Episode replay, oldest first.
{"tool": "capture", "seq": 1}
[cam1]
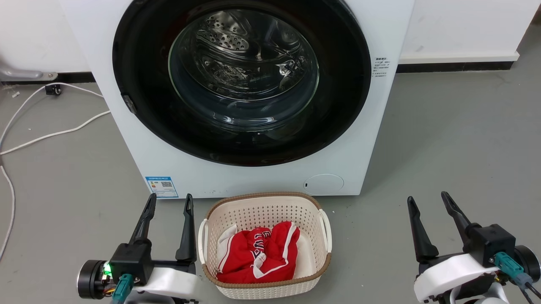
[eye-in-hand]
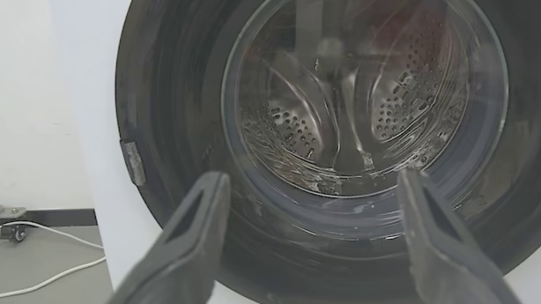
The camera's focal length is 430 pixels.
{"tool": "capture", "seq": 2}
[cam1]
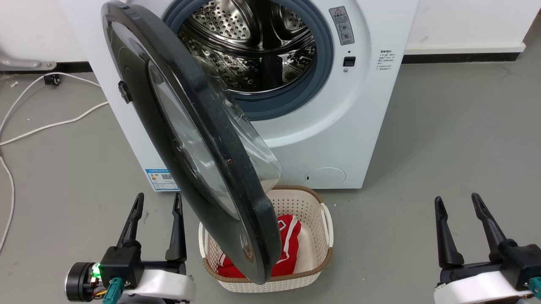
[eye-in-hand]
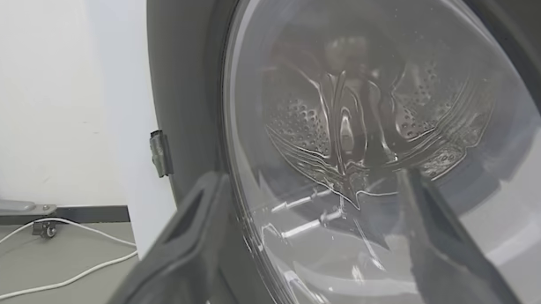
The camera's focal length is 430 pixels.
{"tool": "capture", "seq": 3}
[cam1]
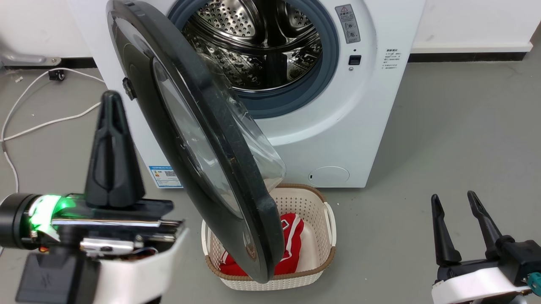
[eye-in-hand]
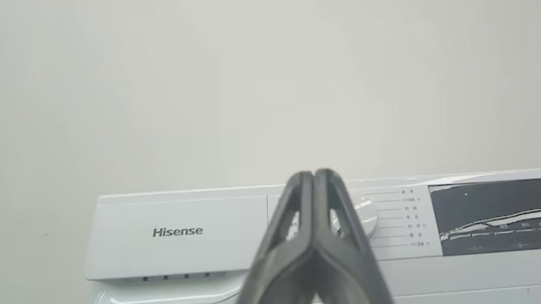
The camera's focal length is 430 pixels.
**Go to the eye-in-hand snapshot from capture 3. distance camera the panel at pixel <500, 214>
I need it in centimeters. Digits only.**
48.0

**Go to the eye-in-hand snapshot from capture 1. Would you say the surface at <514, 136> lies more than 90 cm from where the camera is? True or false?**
False

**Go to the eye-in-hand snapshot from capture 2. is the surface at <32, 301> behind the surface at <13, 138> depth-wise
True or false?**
False

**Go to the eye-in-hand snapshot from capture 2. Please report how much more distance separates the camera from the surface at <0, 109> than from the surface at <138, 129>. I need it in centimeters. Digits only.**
67.1

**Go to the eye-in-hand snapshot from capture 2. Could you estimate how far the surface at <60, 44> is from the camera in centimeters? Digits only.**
106.7

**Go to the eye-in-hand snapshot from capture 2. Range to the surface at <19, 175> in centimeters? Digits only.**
121.8

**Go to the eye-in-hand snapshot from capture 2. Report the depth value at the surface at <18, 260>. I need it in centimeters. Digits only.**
112.2

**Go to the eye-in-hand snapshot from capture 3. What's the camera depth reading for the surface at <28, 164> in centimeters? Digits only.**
112.9

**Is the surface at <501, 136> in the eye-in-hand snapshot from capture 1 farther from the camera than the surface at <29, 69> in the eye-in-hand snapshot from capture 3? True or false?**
False

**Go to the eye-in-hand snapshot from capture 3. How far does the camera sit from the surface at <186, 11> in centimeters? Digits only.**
121.1

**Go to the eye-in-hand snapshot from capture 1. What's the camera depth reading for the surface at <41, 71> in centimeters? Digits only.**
106.7

